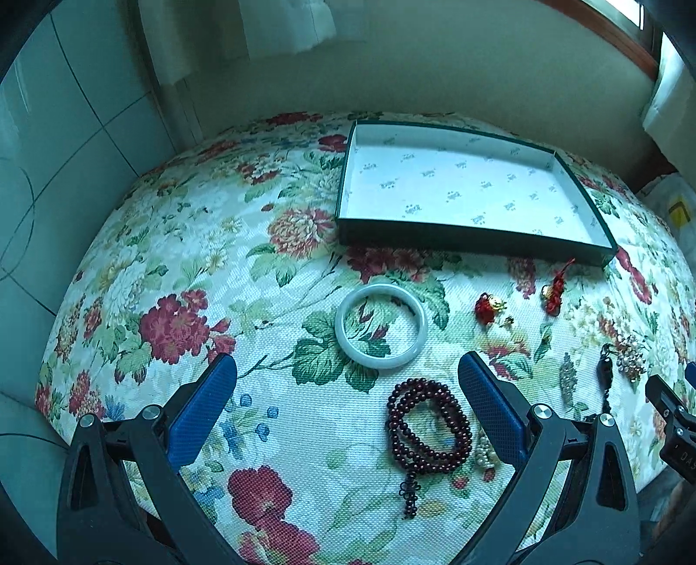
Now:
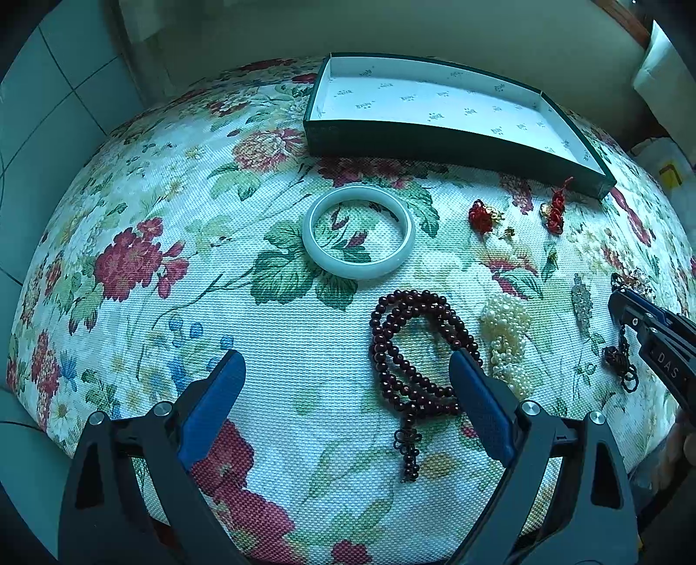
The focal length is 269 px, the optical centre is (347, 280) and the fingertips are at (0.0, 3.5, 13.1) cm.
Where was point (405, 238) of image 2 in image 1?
[419, 333]
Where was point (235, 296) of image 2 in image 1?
[278, 375]
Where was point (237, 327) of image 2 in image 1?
[281, 401]
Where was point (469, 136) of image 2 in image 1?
[482, 232]
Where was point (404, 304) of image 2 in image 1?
[414, 390]
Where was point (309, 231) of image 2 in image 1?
[340, 325]
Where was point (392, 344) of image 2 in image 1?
[403, 421]
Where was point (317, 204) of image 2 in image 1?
[347, 300]
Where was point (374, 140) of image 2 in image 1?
[397, 235]
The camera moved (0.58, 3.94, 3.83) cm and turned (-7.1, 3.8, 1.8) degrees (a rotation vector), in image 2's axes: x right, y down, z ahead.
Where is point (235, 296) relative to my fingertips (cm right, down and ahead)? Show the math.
Same point in image 1: (278, 375)
Lens distortion: too large to triangulate
Depth: about 15.0 cm
Right of the camera: about -6.7 cm
Down from the camera: about 0.9 cm
Offset = (right, down, depth) - fingertips = (-6.7, 0.9, 15.0) - (0.0, 3.5, 13.1) = (-6.7, -2.6, 1.9) cm
Would closing now pinch that exact spot? no
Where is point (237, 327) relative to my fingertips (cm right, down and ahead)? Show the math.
Same point in image 1: (281, 401)
Lens distortion: too large to triangulate
Depth: about 14.1 cm
Right of the camera: about -6.2 cm
Down from the camera: about 2.7 cm
Offset = (right, down, depth) - fingertips = (-6.2, 2.7, 14.1) - (0.0, 3.5, 13.1) = (-6.2, -0.8, 1.0) cm
Would closing now pinch that exact spot? no
